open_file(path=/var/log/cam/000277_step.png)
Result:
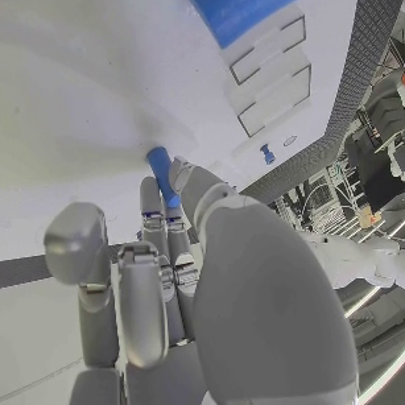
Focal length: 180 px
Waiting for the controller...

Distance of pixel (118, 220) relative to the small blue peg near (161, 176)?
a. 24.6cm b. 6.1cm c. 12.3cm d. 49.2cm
c
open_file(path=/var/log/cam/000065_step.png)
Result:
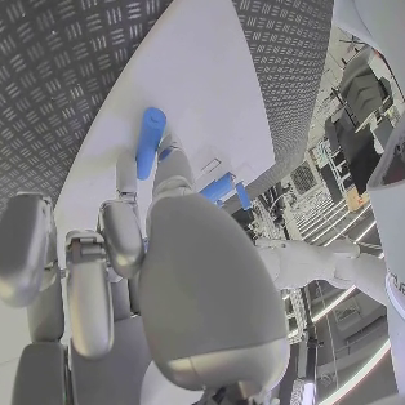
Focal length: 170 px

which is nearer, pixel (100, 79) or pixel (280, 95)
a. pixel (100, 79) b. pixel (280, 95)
a
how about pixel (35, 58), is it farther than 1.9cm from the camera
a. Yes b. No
a
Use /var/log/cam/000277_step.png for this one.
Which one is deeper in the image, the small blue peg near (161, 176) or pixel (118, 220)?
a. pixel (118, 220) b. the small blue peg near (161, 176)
a
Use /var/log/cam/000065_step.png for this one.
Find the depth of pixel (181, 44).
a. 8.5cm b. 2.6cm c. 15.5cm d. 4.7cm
a
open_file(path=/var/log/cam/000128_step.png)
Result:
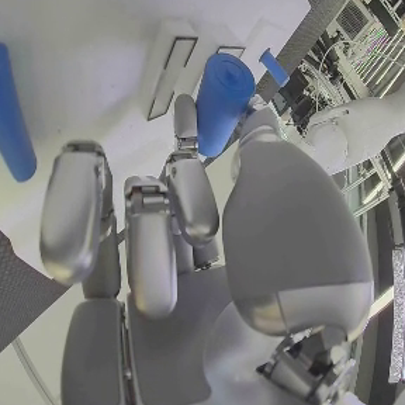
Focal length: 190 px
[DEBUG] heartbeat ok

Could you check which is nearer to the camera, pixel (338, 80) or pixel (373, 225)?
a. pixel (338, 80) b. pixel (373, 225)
a
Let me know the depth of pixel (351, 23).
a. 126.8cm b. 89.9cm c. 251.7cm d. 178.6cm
a
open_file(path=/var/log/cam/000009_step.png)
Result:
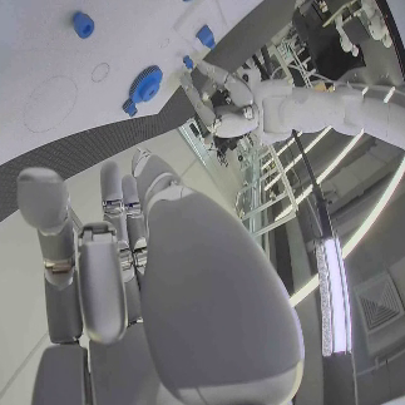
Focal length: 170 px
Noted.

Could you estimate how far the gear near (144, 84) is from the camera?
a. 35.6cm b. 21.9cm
b
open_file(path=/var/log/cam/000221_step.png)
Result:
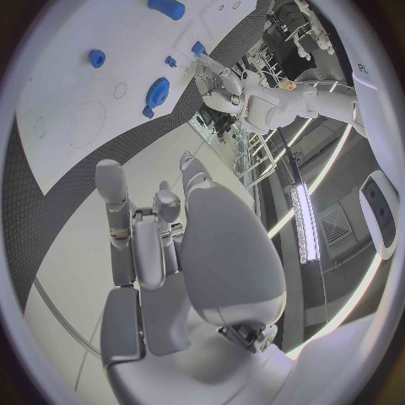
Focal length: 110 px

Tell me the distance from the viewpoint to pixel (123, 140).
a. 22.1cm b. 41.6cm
a
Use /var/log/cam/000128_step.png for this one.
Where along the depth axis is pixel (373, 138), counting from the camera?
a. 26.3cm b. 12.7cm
a
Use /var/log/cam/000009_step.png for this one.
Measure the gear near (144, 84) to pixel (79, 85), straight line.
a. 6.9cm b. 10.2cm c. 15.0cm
b
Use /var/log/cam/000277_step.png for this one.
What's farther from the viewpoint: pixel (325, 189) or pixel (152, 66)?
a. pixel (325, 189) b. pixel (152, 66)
a
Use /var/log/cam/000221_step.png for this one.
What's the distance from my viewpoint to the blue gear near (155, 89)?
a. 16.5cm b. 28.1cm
a
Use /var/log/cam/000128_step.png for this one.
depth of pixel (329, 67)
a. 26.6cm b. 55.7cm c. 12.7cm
b
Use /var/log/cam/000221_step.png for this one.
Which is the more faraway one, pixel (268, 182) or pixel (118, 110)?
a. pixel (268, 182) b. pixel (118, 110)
a
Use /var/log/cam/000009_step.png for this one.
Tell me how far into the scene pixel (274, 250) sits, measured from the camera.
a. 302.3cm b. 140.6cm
a
